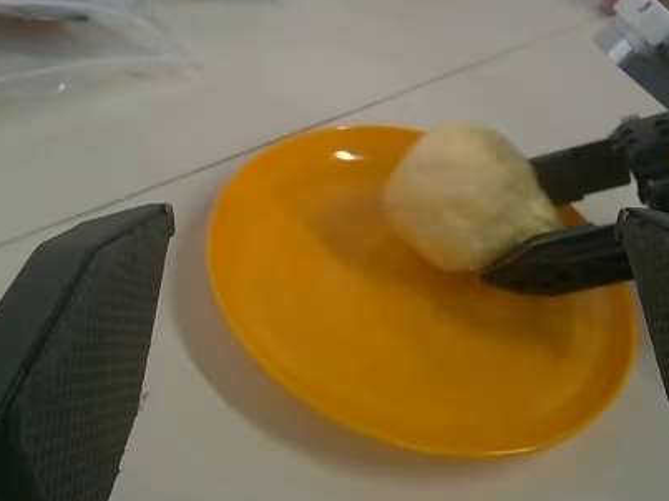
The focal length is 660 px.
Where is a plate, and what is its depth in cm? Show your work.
Location: (337, 321)
Edge pixels: (235, 173), (578, 430)
Span in pixels = √((578 − 235)² + (430 − 173)²) = 429 px
Actual span ≈ 18.8 cm
Distance = focal length × actual span / span in pixels = 660 × 18.8 / 429 = 28.9 cm
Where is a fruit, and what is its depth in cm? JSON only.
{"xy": [467, 194], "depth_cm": 29.7}
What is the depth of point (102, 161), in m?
0.349
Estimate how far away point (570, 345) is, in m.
0.286
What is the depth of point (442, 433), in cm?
24.4
